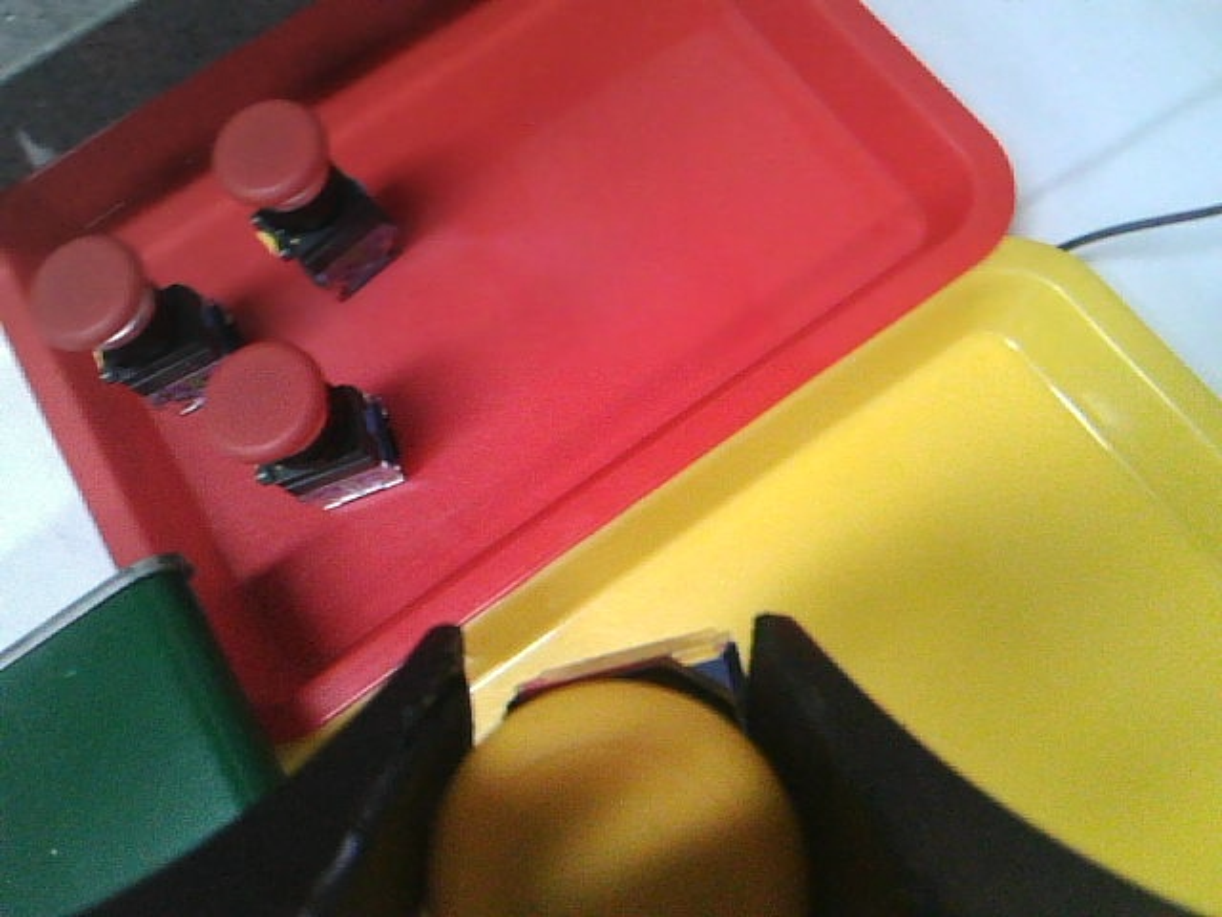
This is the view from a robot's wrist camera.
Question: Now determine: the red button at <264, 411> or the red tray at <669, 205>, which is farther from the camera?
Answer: red tray

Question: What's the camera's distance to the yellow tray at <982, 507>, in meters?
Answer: 0.319

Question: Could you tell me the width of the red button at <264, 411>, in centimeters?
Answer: 3.6

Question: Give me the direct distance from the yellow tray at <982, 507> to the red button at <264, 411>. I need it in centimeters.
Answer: 23.3

